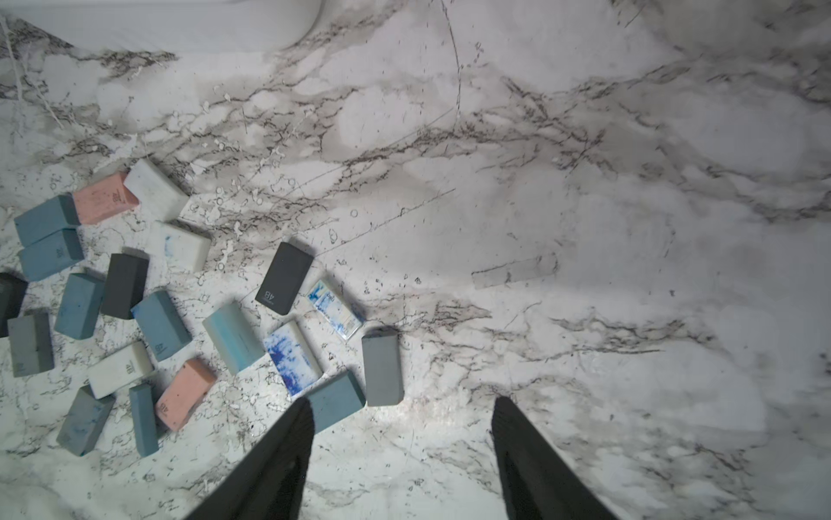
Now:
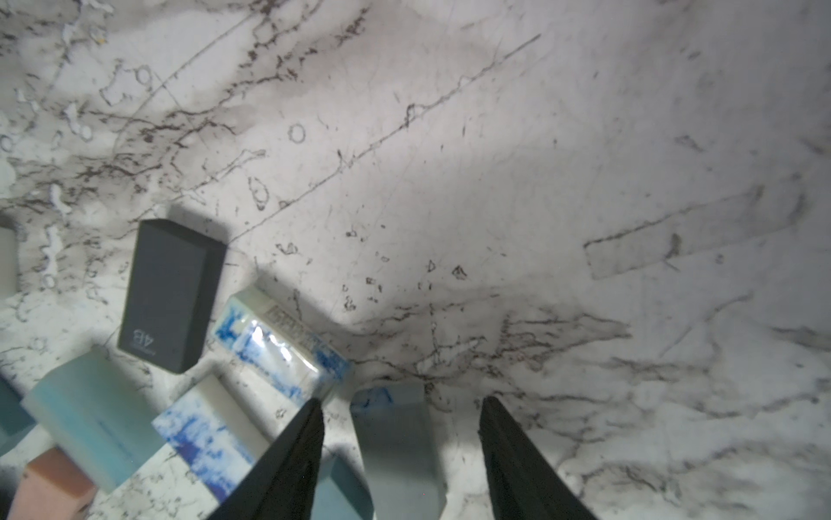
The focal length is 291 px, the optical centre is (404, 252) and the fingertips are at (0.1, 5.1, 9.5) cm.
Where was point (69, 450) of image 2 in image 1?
[205, 358]
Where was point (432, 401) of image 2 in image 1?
[400, 343]
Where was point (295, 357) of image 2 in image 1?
[344, 310]
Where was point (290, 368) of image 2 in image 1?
[340, 314]
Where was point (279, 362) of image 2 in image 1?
[335, 312]
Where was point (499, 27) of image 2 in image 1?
[439, 183]
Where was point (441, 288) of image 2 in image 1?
[409, 287]
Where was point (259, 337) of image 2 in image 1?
[329, 299]
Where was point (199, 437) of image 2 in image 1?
[285, 349]
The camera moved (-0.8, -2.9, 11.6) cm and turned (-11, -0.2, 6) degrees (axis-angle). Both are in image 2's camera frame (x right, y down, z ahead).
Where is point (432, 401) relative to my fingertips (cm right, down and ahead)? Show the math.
Same point in image 1: (400, 343)
Lens distortion: small
Corrected for the turn = (400, 343) rotated by (11, 0.2, -6) degrees = (407, 284)
Shift in y = 284 − 401 = -117 px
Pixels from centre = 284 − 252 = 32 px
Depth = (focal length × move down − pixels from centre × move ahead) ÷ shift = (291 × (-2.9) − 32 × 11.6) ÷ (-117) = (-843.9 − 371.2) ÷ (-117) = -1215.1 ÷ (-117) = 10.4 cm
Right of the camera ≈ 1.0 cm
Down from the camera ≈ 5.0 cm
Offset = (right, down, depth) − fingertips = (1.0, 5.0, 10.4) − (0.1, 5.1, 9.5) = (0.9, -0.1, 0.9) cm
Between the fingers? maybe
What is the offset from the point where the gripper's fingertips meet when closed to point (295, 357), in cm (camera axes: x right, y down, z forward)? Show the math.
Same point in image 1: (344, 310)
Lens distortion: small
Corrected for the turn = (344, 310) rotated by (11, 0.2, -6) degrees = (350, 259)
Shift in y = 259 − 357 = -98 px
Pixels from centre = 259 − 252 = 7 px
Depth = (focal length × move down − pixels from centre × move ahead) ÷ shift = (291 × (-2.9) − 7 × 11.6) ÷ (-98) = (-843.9 − 81.2) ÷ (-98) = -925.1 ÷ (-98) = 9.4 cm
Right of the camera ≈ -3.5 cm
Down from the camera ≈ 3.2 cm
Offset = (right, down, depth) − fingertips = (-3.5, 3.2, 9.4) − (0.1, 5.1, 9.5) = (-3.6, -1.9, -0.1) cm
Between the fingers? maybe
